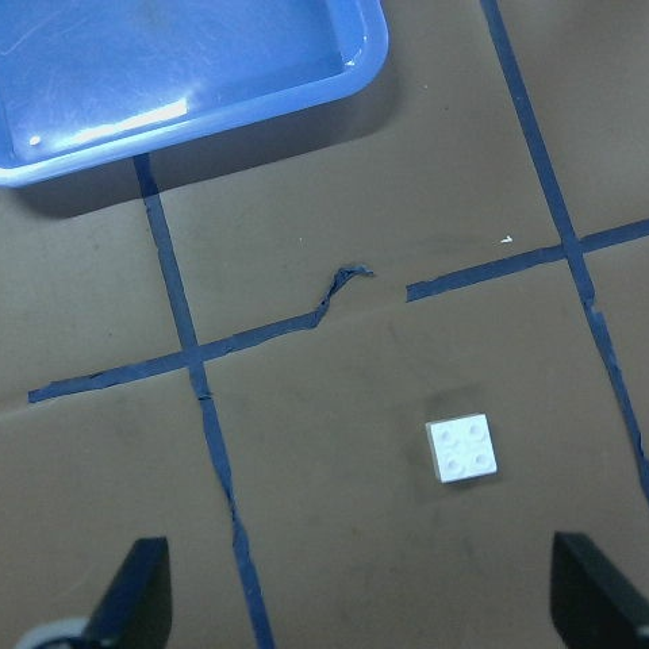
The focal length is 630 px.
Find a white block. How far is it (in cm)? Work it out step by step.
Pixel: (463, 452)
Opposite edges: (455, 419), (468, 478)
Span in the image = √((468 − 455)² + (478 − 419)²) = 60 px
True span ≈ 3.2 cm
Depth = focal length × true span ÷ span in the image = 630 × 3.2 ÷ 60 = 33.6 cm
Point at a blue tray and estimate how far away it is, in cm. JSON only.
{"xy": [57, 87], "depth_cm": 40.0}
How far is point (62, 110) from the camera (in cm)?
39.8
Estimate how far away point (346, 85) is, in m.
0.36
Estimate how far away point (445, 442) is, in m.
0.35
